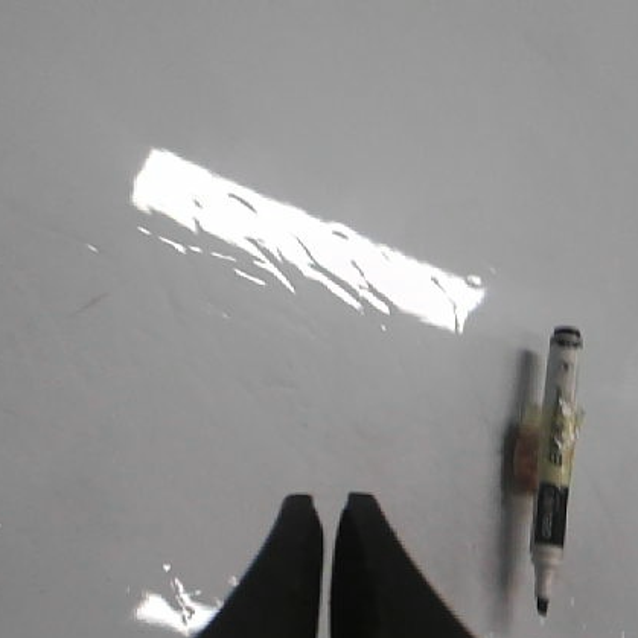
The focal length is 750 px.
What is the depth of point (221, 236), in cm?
31.9
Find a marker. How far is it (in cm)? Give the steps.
Position in the image: (561, 414)
Edge pixels: (542, 614), (568, 327)
Size in pixels = √((568 - 542)² + (614 - 327)²) = 288 px
True size ≈ 13.1 cm
Distance = focal length · true size / size in pixels = 750 · 13.1 / 288 = 34.1 cm
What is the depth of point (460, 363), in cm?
36.1
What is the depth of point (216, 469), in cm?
29.8
